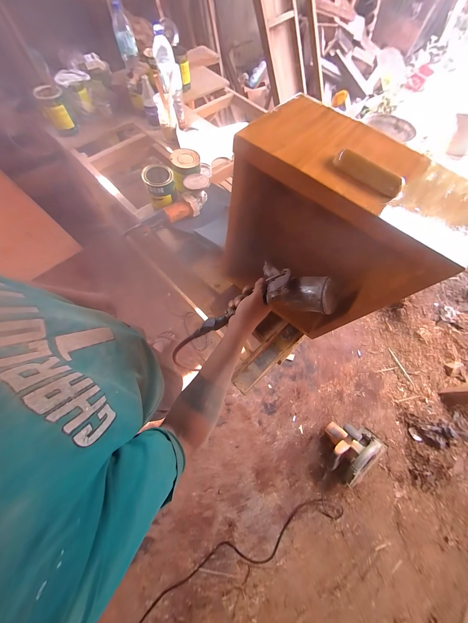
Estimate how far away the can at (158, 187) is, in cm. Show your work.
Edges: (152, 164), (169, 205)
Real size ≈ 15.8 cm
Size in the image = √((169 - 152)² + (205 - 164)²) = 44 px
Focal length ≈ 200 px
Distance = focal length · real size / size in the image = 200 · 15.8 / 44 = 71.8 cm
